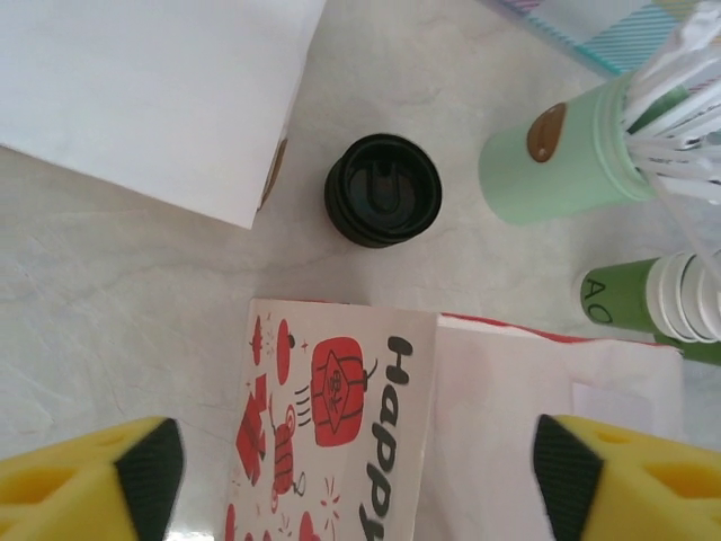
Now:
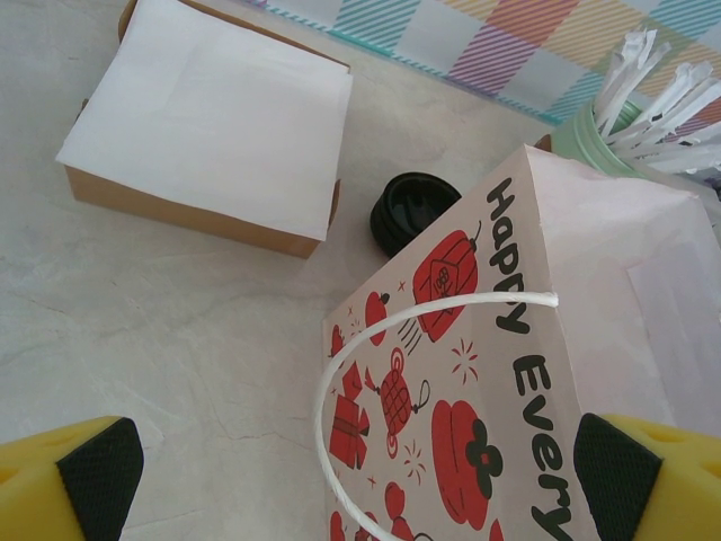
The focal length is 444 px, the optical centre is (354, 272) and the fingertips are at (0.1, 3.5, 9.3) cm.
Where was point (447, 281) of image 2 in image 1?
[338, 391]
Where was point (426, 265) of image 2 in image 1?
[326, 348]
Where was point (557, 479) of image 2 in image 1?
out of view
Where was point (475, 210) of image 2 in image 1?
[376, 340]
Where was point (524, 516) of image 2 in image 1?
out of view
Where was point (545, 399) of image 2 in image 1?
out of view
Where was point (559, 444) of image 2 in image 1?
out of view
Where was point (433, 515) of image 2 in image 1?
out of view
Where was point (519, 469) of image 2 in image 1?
out of view
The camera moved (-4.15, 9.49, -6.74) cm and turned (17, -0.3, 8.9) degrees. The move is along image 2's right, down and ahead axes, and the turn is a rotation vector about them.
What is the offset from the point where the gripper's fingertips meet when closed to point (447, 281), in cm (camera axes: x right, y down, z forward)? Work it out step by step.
In image 1: (338, 391)
Lens distortion: small
With the camera's turn undone = (338, 391) rotated by (-17, 0.3, -8.9) degrees = (371, 550)
Parallax in y = 550 − 281 = 269 px
Pixels from centre = 550 − 272 = 278 px
Depth = (focal length × move down − pixels from centre × move ahead) ÷ parallax = (444 × 9.49 − 278 × (-6.74)) ÷ 269 = (4213.56 − (-1873.72)) ÷ 269 = 6087.28 ÷ 269 = 22.6 cm
Right of the camera = (x − centre x) × depth ÷ focal length = (447 − 354) × 22.6 ÷ 444 = 4.7 cm
Down from the camera = (y − centre y) × depth ÷ focal length = (281 − 272) × 22.6 ÷ 444 = 0.5 cm
Offset = (right, down, depth) − fingertips = (4.7, 0.5, 22.6) − (0.1, 3.5, 9.3) = (4.6, -3.0, 13.3) cm
Between the fingers? no
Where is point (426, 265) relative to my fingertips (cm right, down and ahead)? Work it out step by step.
In image 1: (326, 348)
Lens distortion: small
With the camera's turn undone = (326, 348) rotated by (-17, 0.3, -8.9) degrees = (350, 499)
Parallax in y = 499 − 265 = 234 px
Pixels from centre = 499 − 272 = 227 px
Depth = (focal length × move down − pixels from centre × move ahead) ÷ parallax = (444 × 9.49 − 227 × (-6.74)) ÷ 234 = (4213.56 − (-1529.98)) ÷ 234 = 5743.54 ÷ 234 = 24.5 cm
Right of the camera = (x − centre x) × depth ÷ focal length = (426 − 354) × 24.5 ÷ 444 = 4.0 cm
Down from the camera = (y − centre y) × depth ÷ focal length = (265 − 272) × 24.5 ÷ 444 = -0.4 cm
Offset = (right, down, depth) − fingertips = (4.0, -0.4, 24.5) − (0.1, 3.5, 9.3) = (3.9, -3.9, 15.2) cm
Between the fingers? no
